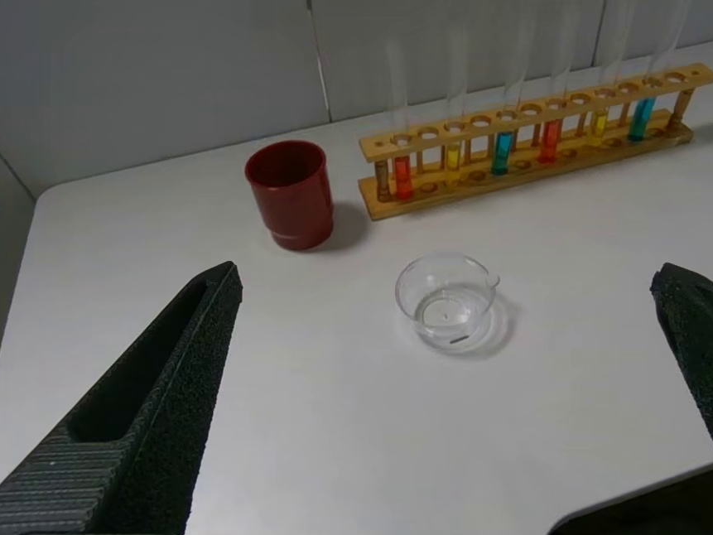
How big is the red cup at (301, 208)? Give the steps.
Physical size ≈ 11.1 cm
Endpoints: (276, 143), (316, 245)
Apparent size = √((316 − 276)² + (245 − 143)²) = 110 px
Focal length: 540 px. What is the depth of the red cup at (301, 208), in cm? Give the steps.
Depth = focal length × physical size ÷ apparent size = 540 × 11.1 ÷ 110 = 54.5 cm
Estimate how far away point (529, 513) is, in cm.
37.9
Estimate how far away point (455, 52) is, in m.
0.709
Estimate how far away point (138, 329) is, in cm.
51.7
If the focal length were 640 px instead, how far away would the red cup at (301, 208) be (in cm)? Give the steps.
Depth = focal length × physical size ÷ apparent size = 640 × 11.1 ÷ 110 = 64.6 cm
